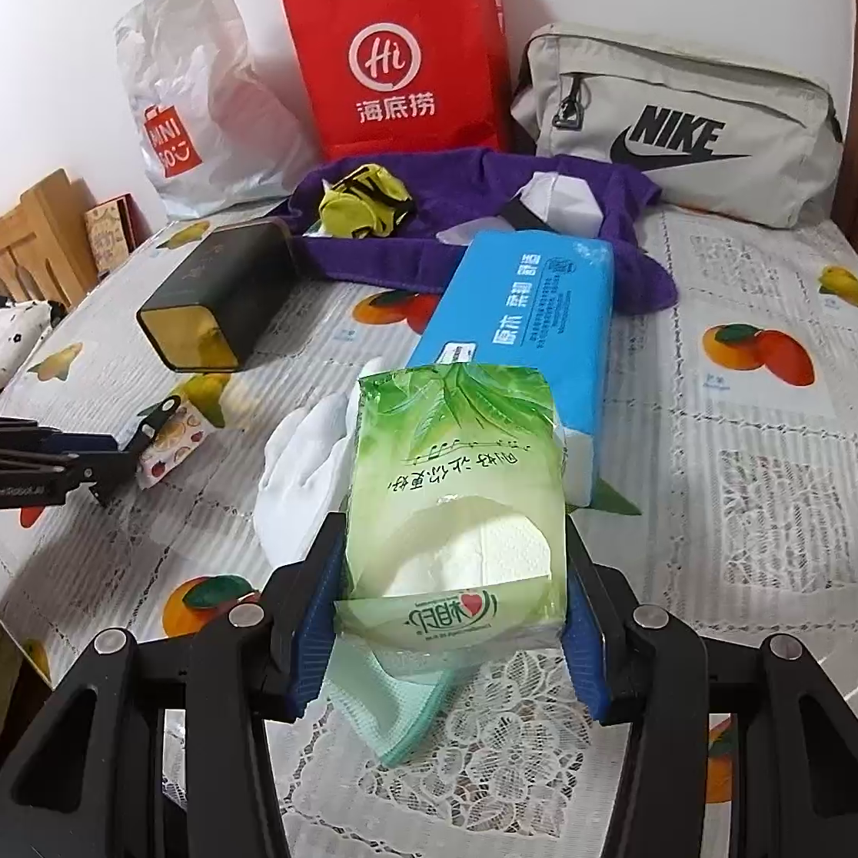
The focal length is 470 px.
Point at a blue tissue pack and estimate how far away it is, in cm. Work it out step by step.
Position in the image: (532, 313)
Endpoints: (410, 356), (606, 372)
Size in the image = √((606 − 410)² + (372 − 356)²) = 197 px
Real size ≈ 8.8 cm
Distance from the camera = focal length × real size / size in the image = 470 × 8.8 / 197 = 21.0 cm
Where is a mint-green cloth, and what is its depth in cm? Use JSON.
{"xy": [409, 713], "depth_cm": 14.7}
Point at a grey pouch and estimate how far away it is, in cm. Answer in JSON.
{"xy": [678, 128], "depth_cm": 36.2}
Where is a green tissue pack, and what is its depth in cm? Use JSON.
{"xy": [455, 490], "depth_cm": 10.5}
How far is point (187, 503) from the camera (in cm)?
24.0
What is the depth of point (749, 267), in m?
0.33
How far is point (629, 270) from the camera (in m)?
0.29
